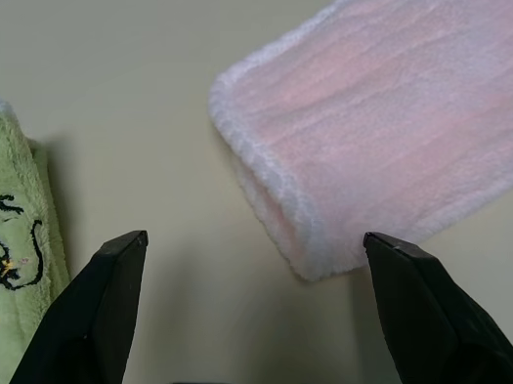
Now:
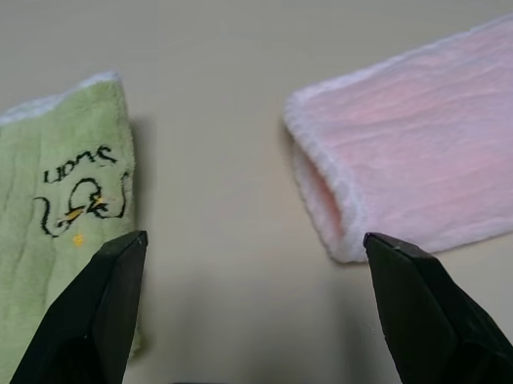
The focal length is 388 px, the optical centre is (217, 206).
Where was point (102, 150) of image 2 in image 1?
[3, 200]
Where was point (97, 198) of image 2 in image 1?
[6, 264]
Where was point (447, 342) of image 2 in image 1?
on the gripper
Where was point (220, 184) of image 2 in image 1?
[156, 204]
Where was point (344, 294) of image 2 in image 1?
[316, 315]
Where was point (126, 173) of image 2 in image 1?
[37, 221]
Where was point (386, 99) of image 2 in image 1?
[324, 67]
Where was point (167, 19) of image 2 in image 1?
[66, 10]
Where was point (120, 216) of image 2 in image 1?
[36, 280]
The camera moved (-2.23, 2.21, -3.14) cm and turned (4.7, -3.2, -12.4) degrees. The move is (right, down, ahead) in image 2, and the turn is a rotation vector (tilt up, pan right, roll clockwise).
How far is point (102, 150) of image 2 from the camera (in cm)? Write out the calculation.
Match in image 1: (3, 200)
Lens distortion: small
Without the rotation = (3, 200) rotated by (-4.7, 3.2, 12.4) degrees = (33, 189)
Parallax in x = 33 - 102 = -69 px
Pixels from centre = 33 - 217 = -184 px
Depth = (focal length · move right - pixels from centre · move ahead) / parallax = (388 · (-2.23) - (-184) · (-3.14)) / (-69) = (-865.24 - 577.76) / (-69) = -1443 / (-69) = 20.9 cm
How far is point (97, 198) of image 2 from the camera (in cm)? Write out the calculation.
Match in image 1: (6, 264)
Lens distortion: small
Without the rotation = (6, 264) rotated by (-4.7, 3.2, 12.4) degrees = (20, 251)
Parallax in x = 20 - 97 = -77 px
Pixels from centre = 20 - 217 = -197 px
Depth = (focal length · move right - pixels from centre · move ahead) / parallax = (388 · (-2.23) - (-197) · (-3.14)) / (-77) = (-865.24 - 618.58) / (-77) = -1483.82 / (-77) = 19.3 cm
